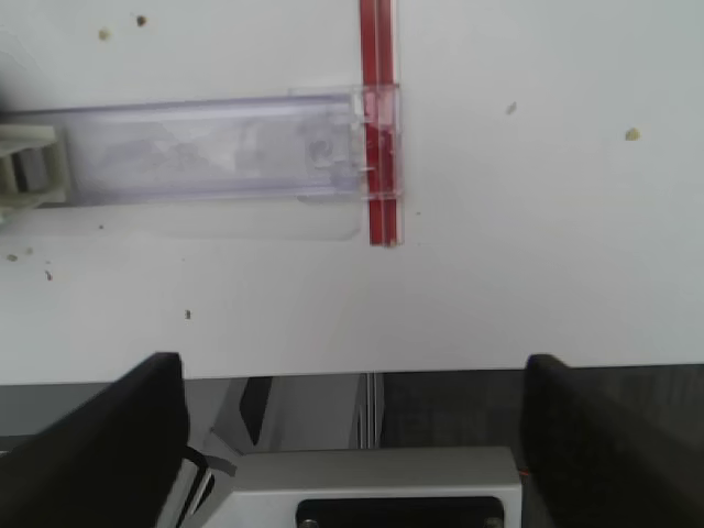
Is it more than 40 centimeters from the camera to the point at 426,165? Answer: no
closer one? the point at 244,158 / the point at 611,433 Answer: the point at 611,433
What's the extra depth of the point at 341,426 beyond the point at 553,33? Answer: roughly 41.6 centimeters
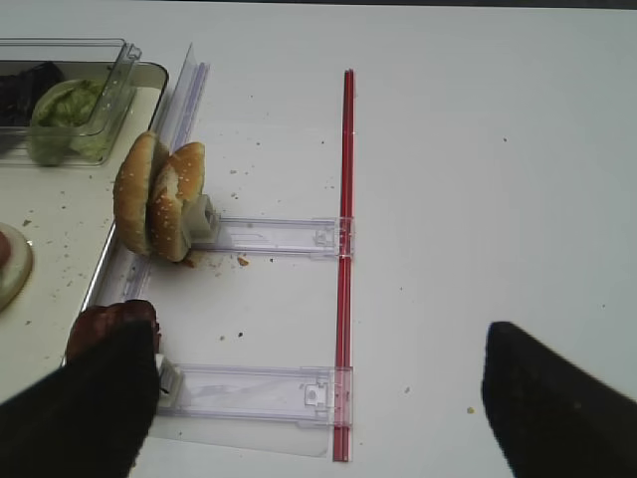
Is it more than 20 centimeters from the camera to the point at 300,264? Answer: yes
closer one? the point at 423,158 / the point at 487,454 Answer: the point at 487,454
What's the extra depth of the point at 90,59 beyond the point at 454,319? Answer: roughly 13.0 centimeters
